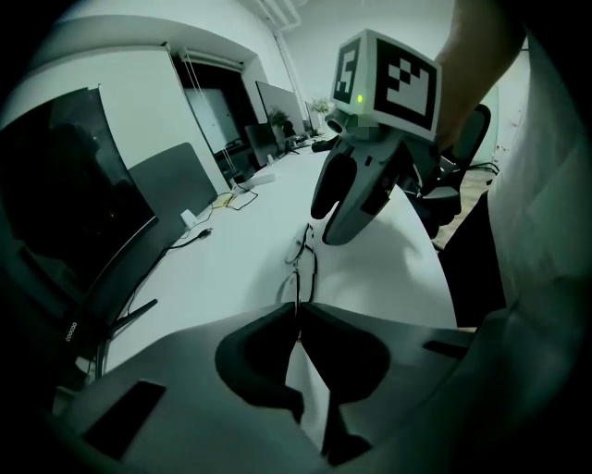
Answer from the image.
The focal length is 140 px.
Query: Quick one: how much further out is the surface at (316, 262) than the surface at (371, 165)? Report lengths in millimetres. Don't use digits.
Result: Ninety-four millimetres
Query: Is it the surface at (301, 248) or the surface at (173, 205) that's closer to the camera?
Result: The surface at (301, 248)
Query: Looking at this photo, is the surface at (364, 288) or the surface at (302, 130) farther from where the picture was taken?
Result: The surface at (302, 130)
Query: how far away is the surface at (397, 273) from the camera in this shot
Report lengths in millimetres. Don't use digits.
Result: One hundred forty-one millimetres
